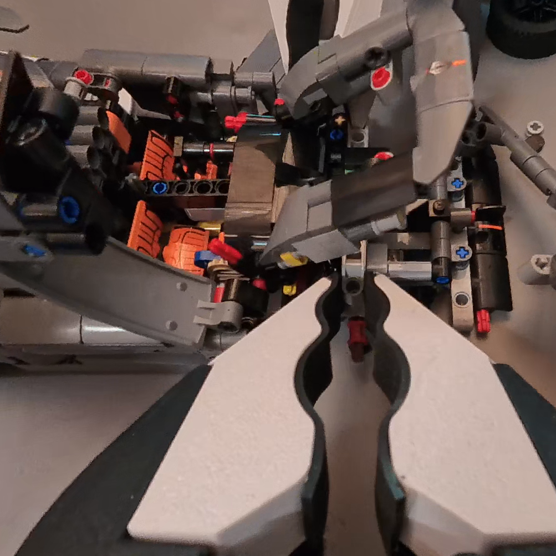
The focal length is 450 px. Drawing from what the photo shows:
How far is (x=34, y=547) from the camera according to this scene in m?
0.07

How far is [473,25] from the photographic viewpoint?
0.479 feet

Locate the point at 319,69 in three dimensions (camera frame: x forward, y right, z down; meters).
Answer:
(0.150, 0.016, -0.065)

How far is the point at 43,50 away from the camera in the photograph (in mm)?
295

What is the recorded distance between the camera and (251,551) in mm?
64

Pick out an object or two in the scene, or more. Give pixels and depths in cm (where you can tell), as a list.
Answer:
- loose black wheel (534,14): 21.2 cm
- red pin (357,334)
- grey bonnet panel (439,98): 11.2 cm

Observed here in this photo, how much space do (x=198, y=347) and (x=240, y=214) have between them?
0.04 metres

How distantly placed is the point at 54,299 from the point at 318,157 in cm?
9.3

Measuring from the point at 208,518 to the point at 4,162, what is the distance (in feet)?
0.26

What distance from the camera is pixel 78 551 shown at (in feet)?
0.21

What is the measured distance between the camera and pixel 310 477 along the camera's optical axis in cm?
6.8

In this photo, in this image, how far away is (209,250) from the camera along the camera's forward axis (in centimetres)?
16.5

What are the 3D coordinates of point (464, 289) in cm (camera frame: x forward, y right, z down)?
(15.9, 7.2, 0.5)

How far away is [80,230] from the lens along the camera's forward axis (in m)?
0.11
